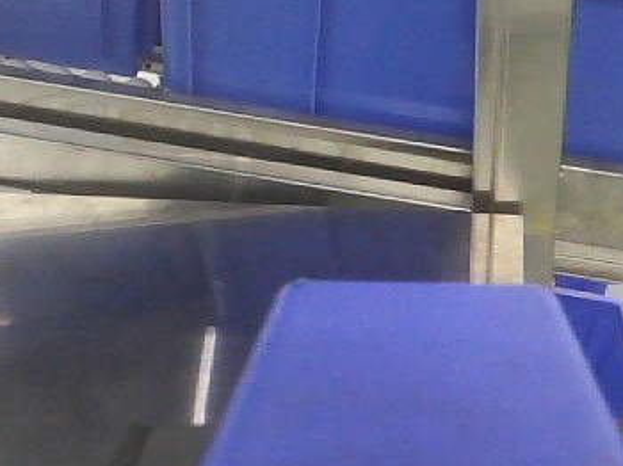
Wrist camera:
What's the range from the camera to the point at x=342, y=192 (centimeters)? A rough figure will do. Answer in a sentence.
The distance between the lens and the point at x=342, y=192 is 69 centimeters.
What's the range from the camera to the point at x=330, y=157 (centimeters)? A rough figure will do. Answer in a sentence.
The distance between the lens and the point at x=330, y=157 is 72 centimeters.
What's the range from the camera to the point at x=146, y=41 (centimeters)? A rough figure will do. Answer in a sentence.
The distance between the lens and the point at x=146, y=41 is 82 centimeters.
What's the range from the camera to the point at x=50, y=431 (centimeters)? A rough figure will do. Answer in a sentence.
The distance between the lens and the point at x=50, y=431 is 47 centimeters.
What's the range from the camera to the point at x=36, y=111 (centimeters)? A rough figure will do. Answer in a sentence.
The distance between the lens and the point at x=36, y=111 is 75 centimeters.
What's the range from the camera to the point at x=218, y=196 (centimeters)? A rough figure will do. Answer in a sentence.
The distance between the lens and the point at x=218, y=196 is 72 centimeters.
